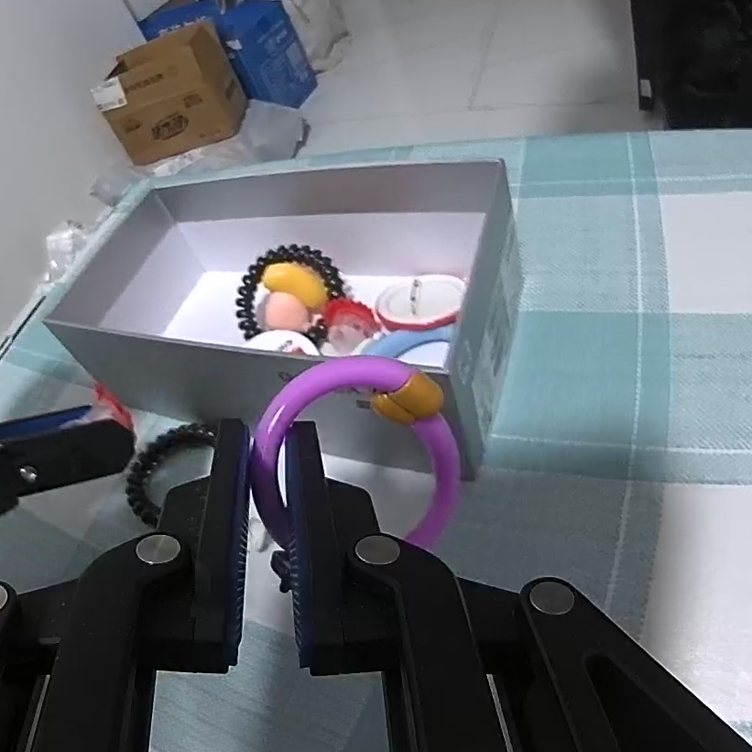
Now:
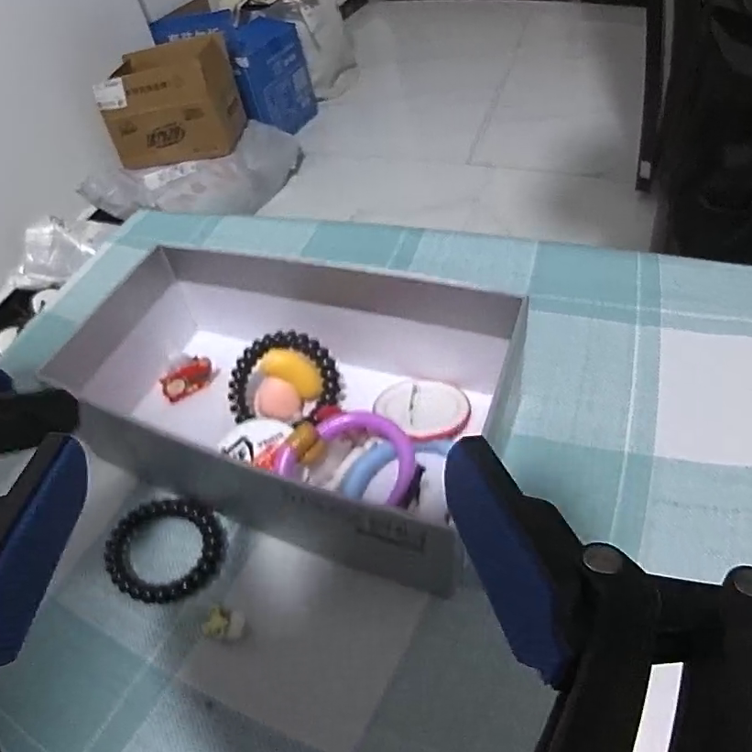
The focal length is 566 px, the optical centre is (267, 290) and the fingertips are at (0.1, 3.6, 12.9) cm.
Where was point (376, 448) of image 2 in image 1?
[383, 338]
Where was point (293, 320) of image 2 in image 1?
[292, 234]
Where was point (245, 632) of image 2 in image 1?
[265, 542]
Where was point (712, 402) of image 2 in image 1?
[722, 256]
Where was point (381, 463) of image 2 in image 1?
[390, 353]
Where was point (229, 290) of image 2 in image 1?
[226, 222]
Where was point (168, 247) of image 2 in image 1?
[161, 188]
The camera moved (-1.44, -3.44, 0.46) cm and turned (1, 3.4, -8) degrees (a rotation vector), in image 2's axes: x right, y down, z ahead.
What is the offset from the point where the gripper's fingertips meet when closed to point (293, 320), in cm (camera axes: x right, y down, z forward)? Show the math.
Same point in image 1: (292, 234)
Lens distortion: small
With the camera's turn undone = (292, 234) rotated by (-1, -3.4, 8) degrees = (265, 246)
Disparity in y = 246 - 320 = -74 px
Pixels from centre = 246 - 290 = -44 px
Depth = (focal length · move down - pixels from centre · move ahead) / disparity = (566 · (-3.44) - (-44) · 0.46) / (-74) = (-1947.04 - (-20.24)) / (-74) = -1926.8 / (-74) = 26.0 cm
Right of the camera = (x - centre x) · depth / focal length = (293 - 267) · 26.0 / 566 = 1.2 cm
Down from the camera = (y - centre y) · depth / focal length = (320 - 290) · 26.0 / 566 = 1.4 cm
Offset = (right, down, depth) - fingertips = (1.2, 1.4, 26.0) - (0.1, 3.6, 12.9) = (1.1, -2.2, 13.1) cm
Between the fingers? no
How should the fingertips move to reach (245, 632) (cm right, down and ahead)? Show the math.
Same point in image 1: (265, 542)
Lens distortion: too large to triangulate
Depth by eye ≈ 18.2 cm
Right of the camera ≈ -0.8 cm
Down from the camera ≈ 12.7 cm
Offset = (right, down, depth) - fingertips = (-0.8, 12.7, 18.2) - (0.1, 3.6, 12.9) = (-0.9, 9.1, 5.3) cm
Between the fingers? no
